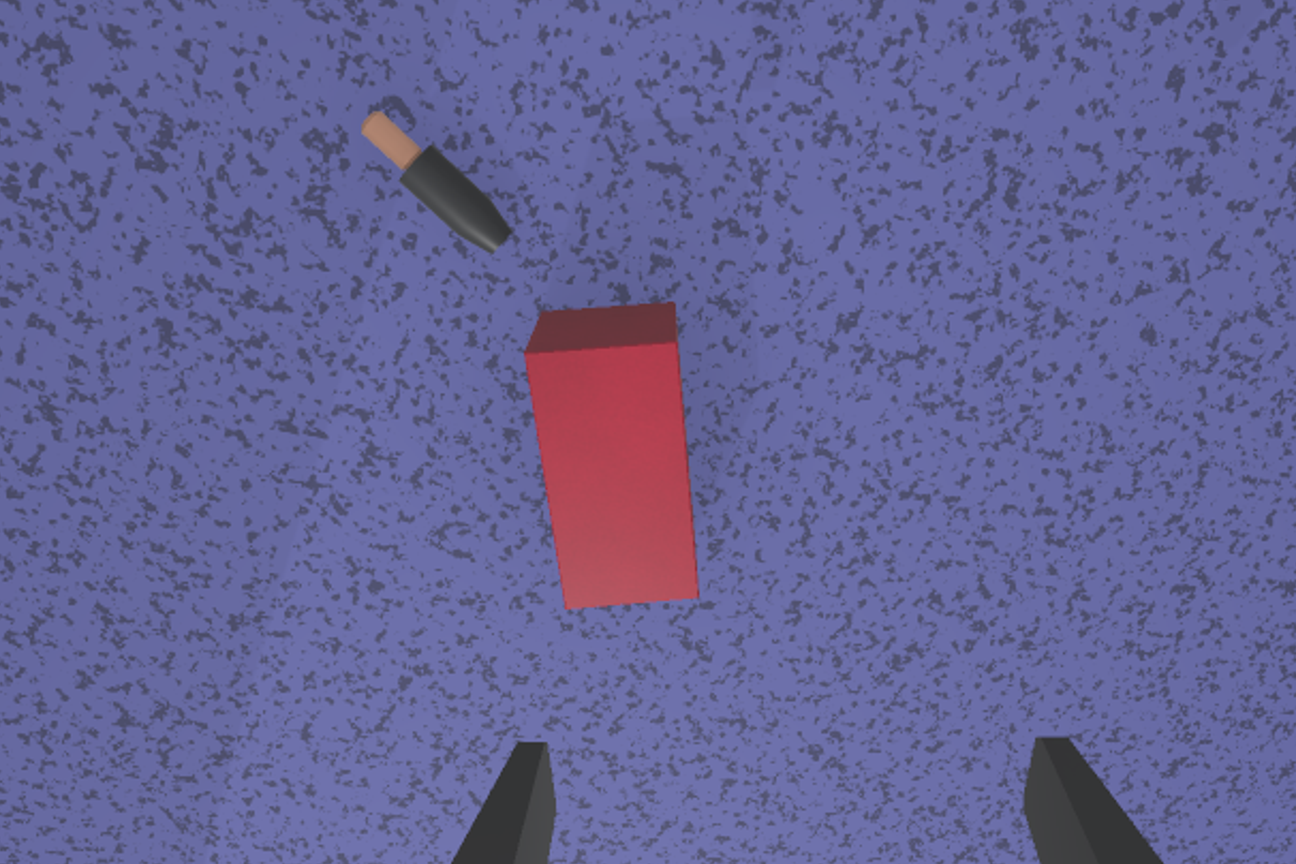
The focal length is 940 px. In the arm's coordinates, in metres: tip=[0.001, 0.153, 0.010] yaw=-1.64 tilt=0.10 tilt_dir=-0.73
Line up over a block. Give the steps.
Block: pixel (614, 452)
Going straight down, the gripper lands at: (747, 526)
Gap right in the picture ≈ -0.028 m
Gap up in the picture ≈ 0.034 m
Picture right, in the arm's axes = (cos(yaw), sin(yaw)) = (cos(-1.64), sin(-1.64)) = (-0.069, -0.998)
Picture up, in the arm's axes = (-sin(yaw), cos(yaw)) = (0.998, -0.069)
Move = gap right × picture right + gap up × picture up = -0.028 × (-0.069, -0.998) + 0.034 × (0.998, -0.069) = (0.036, 0.026) m
Goal = tip + move = (0.001, 0.153) + (0.036, 0.026) = (0.037, 0.179) m
Length of the move = √(0.036² + 0.026²) = 0.044 m
Lined up before the move (within 0.02 m)? 0.044 ≥ 0.02, so no
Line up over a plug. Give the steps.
Plug: pixel (439, 184)
Going straight down, the gripper lands at: (747, 526)
Gap right in the picture ≈ -0.060 m
Gap up in the picture ≈ 0.081 m
Picture right, in the arm's axes = (cos(yaw), sin(yaw)) = (cos(-1.64), sin(-1.64)) = (-0.069, -0.998)
Picture up, in the arm's axes = (-sin(yaw), cos(yaw)) = (0.998, -0.069)
Move = gap right × picture right + gap up × picture up = -0.060 × (-0.069, -0.998) + 0.081 × (0.998, -0.069) = (0.085, 0.054) m
Goal = tip + move = (0.001, 0.153) + (0.085, 0.054) = (0.086, 0.207) m
Length of the move = √(0.085² + 0.054²) = 0.101 m
Lined up before the move (within 0.02 m)? 0.101 ≥ 0.02, so no
